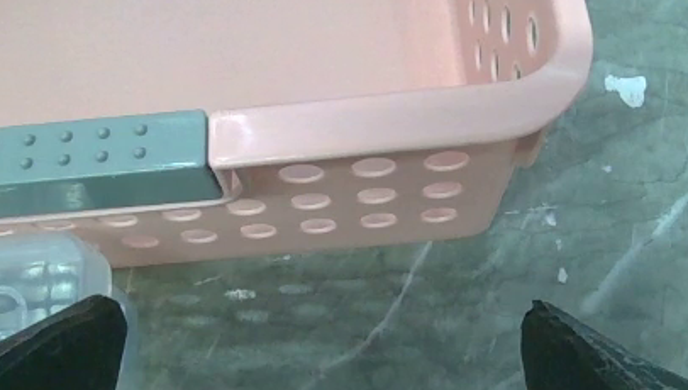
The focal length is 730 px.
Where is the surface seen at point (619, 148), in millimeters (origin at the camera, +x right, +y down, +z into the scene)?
(77, -13, 205)

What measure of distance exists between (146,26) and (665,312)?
0.575 ft

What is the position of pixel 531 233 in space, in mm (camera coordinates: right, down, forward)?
(50, 10, 197)

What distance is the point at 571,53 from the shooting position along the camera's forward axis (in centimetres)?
12.2

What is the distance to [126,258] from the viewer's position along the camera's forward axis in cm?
18.9

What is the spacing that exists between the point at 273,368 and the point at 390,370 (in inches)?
1.18

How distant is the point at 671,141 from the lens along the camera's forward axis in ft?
0.672

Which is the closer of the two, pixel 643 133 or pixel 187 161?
pixel 187 161

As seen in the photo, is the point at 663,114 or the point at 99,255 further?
the point at 663,114

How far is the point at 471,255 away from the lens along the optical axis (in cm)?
19.6

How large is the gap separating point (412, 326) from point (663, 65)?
10.8 cm

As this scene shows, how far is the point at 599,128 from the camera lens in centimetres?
20.9

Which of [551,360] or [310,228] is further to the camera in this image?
[310,228]

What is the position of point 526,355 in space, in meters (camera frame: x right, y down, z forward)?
(0.036, 0.032, 0.144)

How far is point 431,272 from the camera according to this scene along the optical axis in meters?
0.194

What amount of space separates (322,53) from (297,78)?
0.011 meters

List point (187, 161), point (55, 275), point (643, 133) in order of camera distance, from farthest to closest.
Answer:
point (643, 133) > point (55, 275) > point (187, 161)

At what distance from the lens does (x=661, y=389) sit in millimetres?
93

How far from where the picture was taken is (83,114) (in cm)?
22.4

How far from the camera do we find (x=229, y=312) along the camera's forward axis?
0.639 feet

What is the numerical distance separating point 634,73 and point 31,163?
16.9 cm

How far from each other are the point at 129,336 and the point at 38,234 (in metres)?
0.048

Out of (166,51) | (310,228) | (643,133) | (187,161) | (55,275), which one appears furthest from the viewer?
(166,51)
